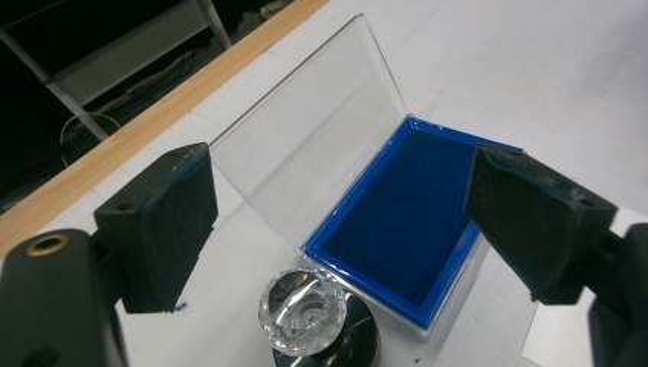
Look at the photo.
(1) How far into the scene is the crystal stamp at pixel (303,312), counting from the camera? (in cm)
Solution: 12.4 cm
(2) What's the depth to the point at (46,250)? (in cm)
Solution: 6.2 cm
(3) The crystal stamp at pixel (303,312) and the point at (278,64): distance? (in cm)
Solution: 31.2 cm
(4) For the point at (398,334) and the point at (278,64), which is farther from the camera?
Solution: The point at (278,64)
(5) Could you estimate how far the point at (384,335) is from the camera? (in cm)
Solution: 17.7 cm
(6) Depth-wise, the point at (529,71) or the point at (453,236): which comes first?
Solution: The point at (453,236)
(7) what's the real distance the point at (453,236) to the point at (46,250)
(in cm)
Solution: 17.9 cm
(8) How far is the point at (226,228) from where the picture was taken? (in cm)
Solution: 24.6 cm
